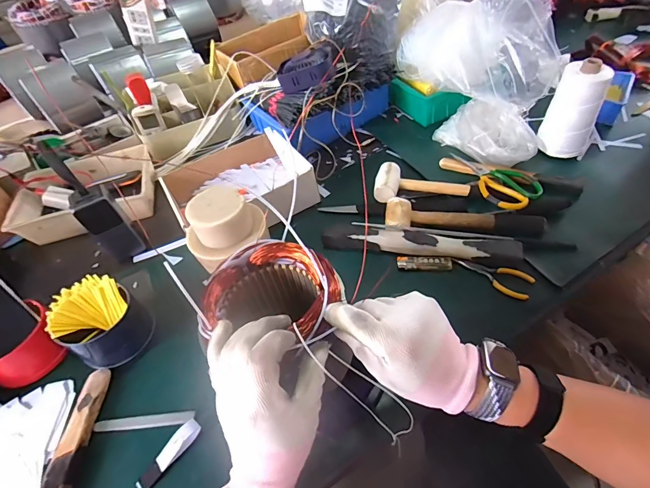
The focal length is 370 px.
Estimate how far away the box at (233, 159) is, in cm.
70.1
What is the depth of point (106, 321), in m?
0.471
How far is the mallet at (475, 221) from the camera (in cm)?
61.9
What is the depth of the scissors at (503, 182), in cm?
66.9
